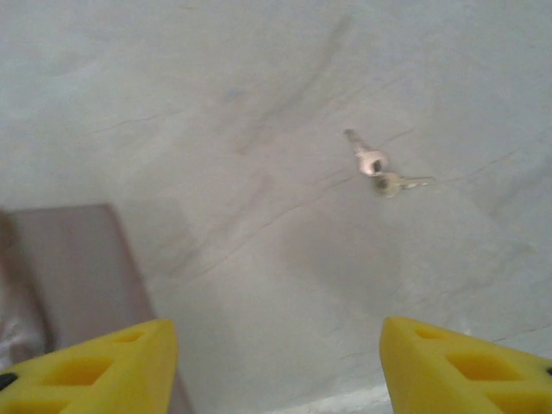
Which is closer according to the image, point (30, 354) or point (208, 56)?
point (30, 354)

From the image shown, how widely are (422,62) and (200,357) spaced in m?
0.214

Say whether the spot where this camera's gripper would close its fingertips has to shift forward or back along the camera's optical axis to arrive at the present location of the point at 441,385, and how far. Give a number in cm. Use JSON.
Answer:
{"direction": "back", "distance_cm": 3.2}

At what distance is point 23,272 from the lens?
140mm

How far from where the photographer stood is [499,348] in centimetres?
7.1

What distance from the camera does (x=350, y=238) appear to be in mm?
189

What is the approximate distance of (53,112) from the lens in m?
0.228

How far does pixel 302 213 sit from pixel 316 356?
0.276 feet

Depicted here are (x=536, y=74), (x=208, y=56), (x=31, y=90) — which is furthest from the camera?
(x=31, y=90)

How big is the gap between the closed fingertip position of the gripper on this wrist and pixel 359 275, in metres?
0.107

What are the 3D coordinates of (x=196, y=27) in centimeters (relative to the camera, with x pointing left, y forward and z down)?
(4.5, 20.2, -10.8)

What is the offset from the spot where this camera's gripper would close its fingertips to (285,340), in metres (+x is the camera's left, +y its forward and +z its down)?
(-0.007, 0.108, 0.043)

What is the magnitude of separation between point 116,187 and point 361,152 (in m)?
0.155

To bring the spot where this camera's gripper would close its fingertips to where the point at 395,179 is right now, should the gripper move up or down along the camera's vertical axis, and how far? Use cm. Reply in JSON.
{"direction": "up", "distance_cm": 5.0}

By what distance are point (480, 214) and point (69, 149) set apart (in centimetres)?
25.3

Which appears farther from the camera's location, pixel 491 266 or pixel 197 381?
pixel 197 381

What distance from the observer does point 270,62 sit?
0.633 ft

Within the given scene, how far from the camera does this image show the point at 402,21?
6.93 inches

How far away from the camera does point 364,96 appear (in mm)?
183

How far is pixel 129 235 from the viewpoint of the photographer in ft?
0.722

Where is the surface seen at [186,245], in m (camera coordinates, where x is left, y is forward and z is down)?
(0.053, 0.211, 0.023)

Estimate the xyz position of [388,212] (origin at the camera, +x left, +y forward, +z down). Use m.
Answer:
(-0.063, 0.183, 0.002)

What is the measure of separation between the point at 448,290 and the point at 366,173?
0.075m

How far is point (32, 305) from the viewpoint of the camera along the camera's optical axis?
0.140 metres

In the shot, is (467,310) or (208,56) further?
(208,56)

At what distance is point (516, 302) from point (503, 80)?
0.112 m

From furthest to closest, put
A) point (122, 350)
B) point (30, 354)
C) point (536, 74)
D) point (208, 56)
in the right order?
point (208, 56) > point (536, 74) > point (30, 354) > point (122, 350)
